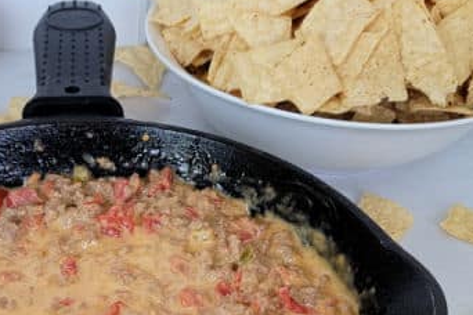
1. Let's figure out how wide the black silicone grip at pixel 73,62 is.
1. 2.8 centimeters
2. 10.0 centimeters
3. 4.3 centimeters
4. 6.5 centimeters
3
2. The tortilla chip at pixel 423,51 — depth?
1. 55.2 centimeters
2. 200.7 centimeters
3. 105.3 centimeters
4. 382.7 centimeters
1
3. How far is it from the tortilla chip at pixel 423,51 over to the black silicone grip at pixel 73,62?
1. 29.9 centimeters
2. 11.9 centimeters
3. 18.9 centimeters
3
